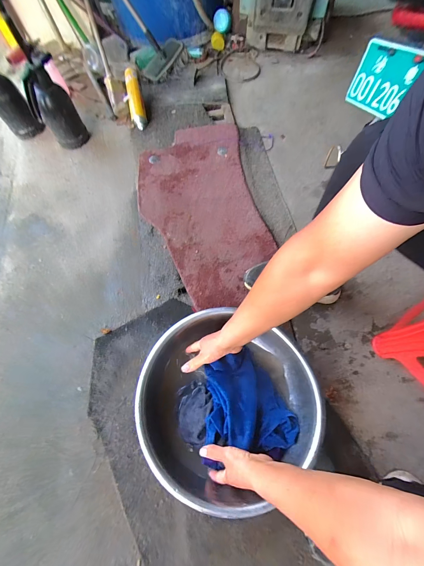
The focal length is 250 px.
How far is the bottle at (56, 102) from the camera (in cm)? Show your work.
Edges: (28, 63), (80, 147)
True size ≈ 37.9 cm
Size in the image = √((80 − 28)² + (147 − 63)²) = 99 px
Distance = focal length × true size ÷ size in the image = 250 × 37.9 ÷ 99 = 95.7 cm
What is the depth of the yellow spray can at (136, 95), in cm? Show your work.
Edges: (129, 67), (141, 131)
True size ≈ 28.5 cm
Size in the image = √((141 − 129)² + (131 − 67)²) = 65 px
Distance = focal length × true size ÷ size in the image = 250 × 28.5 ÷ 65 = 109.6 cm
